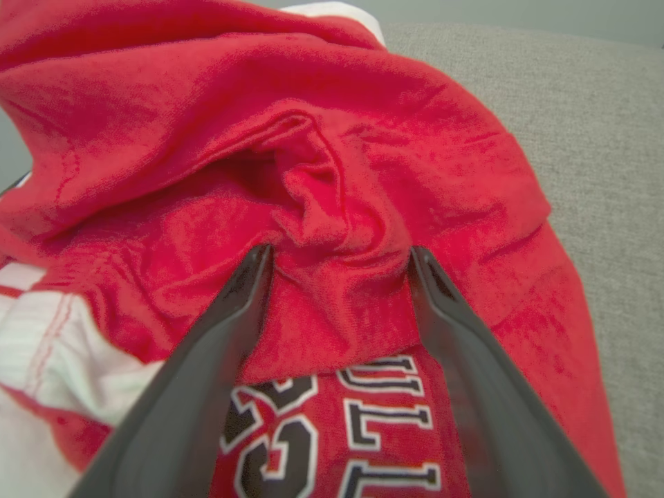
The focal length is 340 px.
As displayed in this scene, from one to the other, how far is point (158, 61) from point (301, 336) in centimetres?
7.6

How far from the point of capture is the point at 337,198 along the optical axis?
9.3 cm

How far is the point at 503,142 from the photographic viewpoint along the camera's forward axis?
0.105 m

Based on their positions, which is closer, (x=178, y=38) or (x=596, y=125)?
(x=178, y=38)

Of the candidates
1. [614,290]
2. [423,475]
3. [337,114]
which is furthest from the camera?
[614,290]

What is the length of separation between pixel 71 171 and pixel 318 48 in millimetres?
74

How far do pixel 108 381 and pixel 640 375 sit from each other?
5.91 inches

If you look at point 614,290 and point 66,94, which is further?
point 614,290

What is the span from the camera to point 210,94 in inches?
3.20

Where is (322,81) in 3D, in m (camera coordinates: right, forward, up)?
(-0.002, 0.092, 0.047)

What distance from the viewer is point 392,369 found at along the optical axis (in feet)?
0.283

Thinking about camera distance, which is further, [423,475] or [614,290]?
[614,290]

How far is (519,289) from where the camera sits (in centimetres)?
9.8

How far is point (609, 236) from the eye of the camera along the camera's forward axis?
0.130m

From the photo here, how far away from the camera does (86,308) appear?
0.080 meters

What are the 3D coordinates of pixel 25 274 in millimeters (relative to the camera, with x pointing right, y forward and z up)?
(-92, 98, -8)

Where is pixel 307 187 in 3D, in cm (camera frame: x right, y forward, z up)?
(-0.7, 9.4, 1.7)

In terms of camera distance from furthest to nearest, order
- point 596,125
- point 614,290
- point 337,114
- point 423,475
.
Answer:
point 596,125 → point 614,290 → point 337,114 → point 423,475

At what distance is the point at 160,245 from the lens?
9.7cm

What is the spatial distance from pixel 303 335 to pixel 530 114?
17.1 centimetres

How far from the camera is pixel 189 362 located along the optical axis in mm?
67

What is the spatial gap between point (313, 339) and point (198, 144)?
0.060 metres

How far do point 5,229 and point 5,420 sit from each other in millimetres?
50
